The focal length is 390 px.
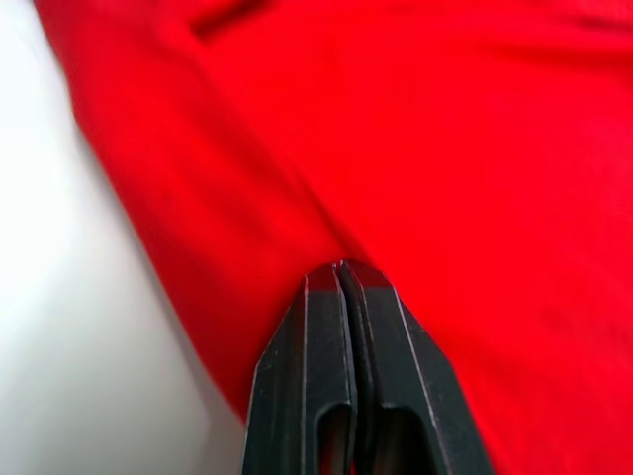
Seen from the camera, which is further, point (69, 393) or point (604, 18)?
point (604, 18)

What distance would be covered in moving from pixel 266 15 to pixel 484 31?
8.4cm

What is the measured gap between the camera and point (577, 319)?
0.331ft

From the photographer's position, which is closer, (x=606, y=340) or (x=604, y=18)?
(x=606, y=340)

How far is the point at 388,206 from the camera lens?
11.0cm

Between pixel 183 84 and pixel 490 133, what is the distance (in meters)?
0.100

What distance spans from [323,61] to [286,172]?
0.049 metres

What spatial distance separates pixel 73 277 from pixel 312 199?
66mm

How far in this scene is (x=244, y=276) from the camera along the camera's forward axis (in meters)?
0.094

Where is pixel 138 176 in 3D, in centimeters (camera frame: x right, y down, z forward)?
(-4.8, -1.6, 10.3)

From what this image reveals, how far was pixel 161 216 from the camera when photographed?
0.326ft

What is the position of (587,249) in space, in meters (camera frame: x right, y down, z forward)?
(0.080, 0.005, 0.114)

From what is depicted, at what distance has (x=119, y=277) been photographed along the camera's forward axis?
0.099m

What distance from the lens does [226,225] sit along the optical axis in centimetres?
9.8

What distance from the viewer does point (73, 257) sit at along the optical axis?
0.102m

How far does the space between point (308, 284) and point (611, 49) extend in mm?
176

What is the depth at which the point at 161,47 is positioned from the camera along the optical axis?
0.116 meters

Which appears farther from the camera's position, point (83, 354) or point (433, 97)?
point (433, 97)

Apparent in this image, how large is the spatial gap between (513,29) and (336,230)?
4.77 inches

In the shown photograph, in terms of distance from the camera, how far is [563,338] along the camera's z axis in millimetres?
97

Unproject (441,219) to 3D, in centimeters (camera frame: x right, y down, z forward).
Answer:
(3.5, -0.4, 11.1)
